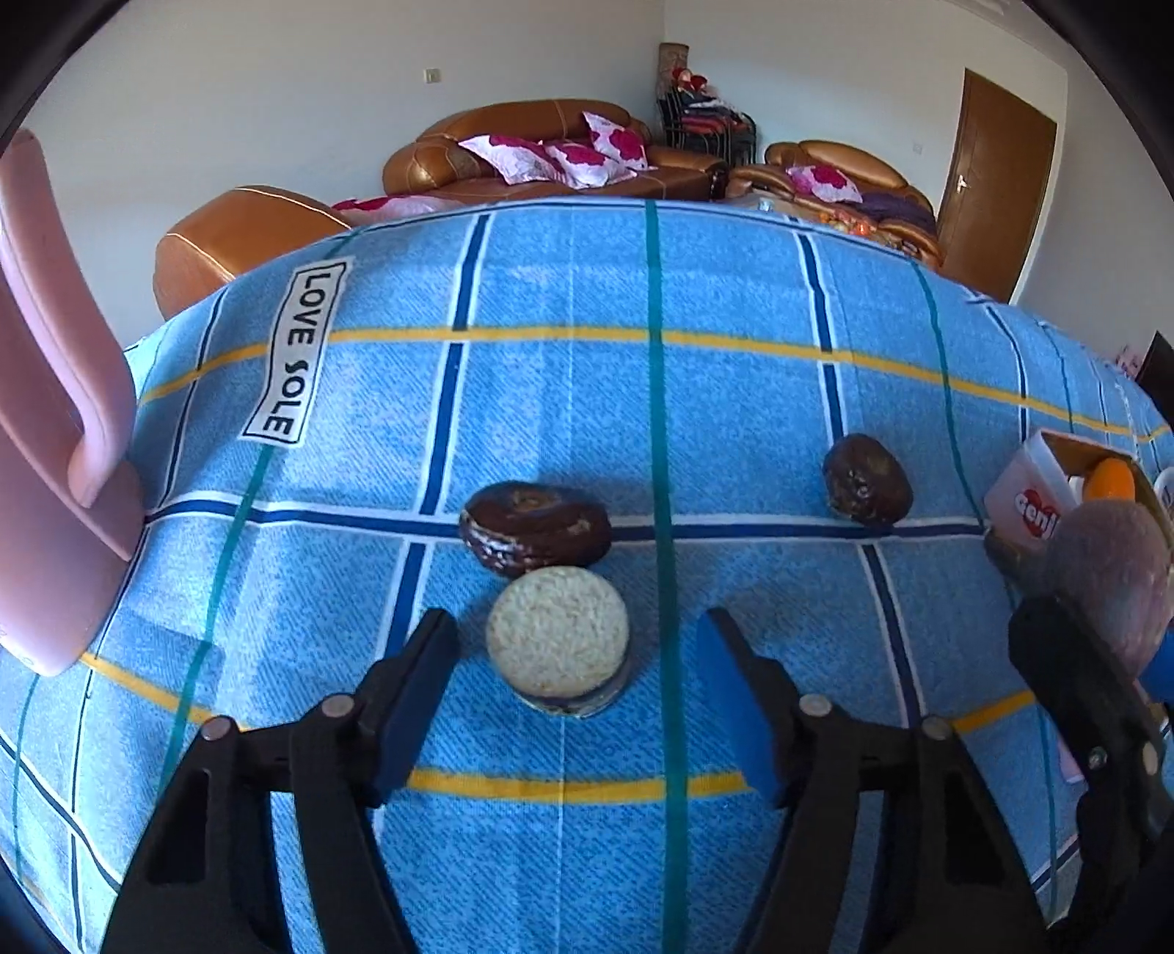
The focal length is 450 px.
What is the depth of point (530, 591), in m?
0.102
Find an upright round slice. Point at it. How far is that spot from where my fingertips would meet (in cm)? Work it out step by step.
Where the fingertips would meet: at (573, 619), depth ~ 13.1 cm
Upright round slice: at (558, 635), depth ~ 9.4 cm
Ahead = object depth - fingertip depth = 9.4 - 13.1 = -3.7 cm
Right of the fingertips ~ -0.3 cm
Down from the fingertips ~ -0.6 cm
Distance = sqrt(ahead**2 + right**2 + down**2) = sqrt((-3.7)**2 + (-0.3)**2 + (-0.6)**2) = 3.8 cm
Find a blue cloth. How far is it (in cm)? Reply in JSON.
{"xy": [734, 412], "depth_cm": 16.2}
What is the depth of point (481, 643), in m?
0.120
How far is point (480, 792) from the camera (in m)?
0.093
